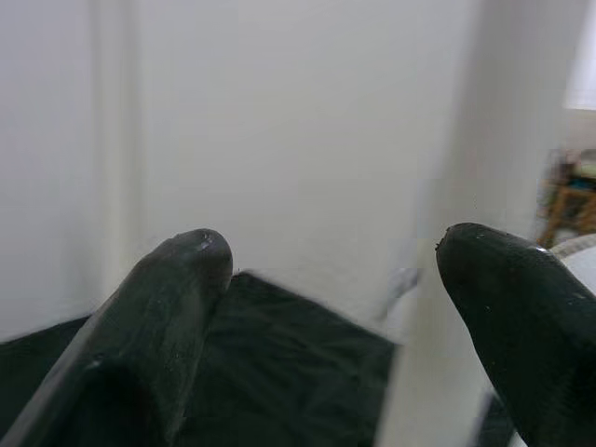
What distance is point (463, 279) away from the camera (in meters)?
0.084

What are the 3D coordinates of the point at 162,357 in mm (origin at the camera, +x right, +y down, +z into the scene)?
(-22, 21, 59)

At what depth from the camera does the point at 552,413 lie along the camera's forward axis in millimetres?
61

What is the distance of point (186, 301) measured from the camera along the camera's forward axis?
68 millimetres

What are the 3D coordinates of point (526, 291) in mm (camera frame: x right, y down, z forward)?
(40, 13, 67)

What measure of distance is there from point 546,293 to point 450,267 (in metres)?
0.026

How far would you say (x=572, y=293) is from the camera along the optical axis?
6.2 centimetres

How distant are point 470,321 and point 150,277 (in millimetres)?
66

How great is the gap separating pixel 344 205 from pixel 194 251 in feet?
2.512

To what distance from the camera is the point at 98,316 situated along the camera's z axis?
0.061 m

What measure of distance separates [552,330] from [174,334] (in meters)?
0.062

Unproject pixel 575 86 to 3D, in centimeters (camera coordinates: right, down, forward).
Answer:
(8.4, -4.2, 11.5)

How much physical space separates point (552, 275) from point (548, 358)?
0.047 ft

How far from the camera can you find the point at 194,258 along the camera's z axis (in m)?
0.077

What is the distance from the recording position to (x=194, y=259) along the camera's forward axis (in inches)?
3.03

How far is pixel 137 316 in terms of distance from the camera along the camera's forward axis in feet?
0.196

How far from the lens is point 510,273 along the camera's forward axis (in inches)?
2.83

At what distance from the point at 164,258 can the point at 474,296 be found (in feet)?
0.214
